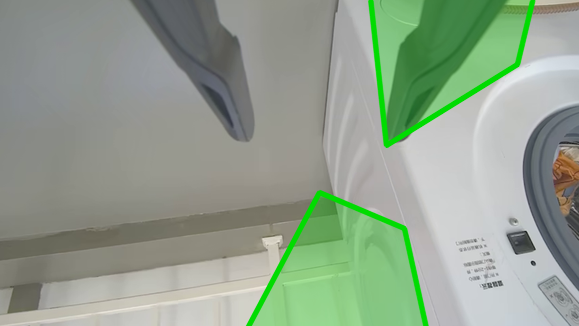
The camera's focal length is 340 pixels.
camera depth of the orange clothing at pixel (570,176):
46.5 centimeters
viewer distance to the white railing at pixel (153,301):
105.4 centimeters
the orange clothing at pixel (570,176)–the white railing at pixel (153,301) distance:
111.7 centimeters
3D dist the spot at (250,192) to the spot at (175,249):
33.9 centimeters
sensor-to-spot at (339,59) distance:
57.7 centimeters
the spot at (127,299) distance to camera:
107.0 centimeters
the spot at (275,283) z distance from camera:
102.5 centimeters
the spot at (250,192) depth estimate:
106.7 centimeters
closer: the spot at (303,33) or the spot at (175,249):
The spot at (303,33)
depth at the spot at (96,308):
106.8 centimeters
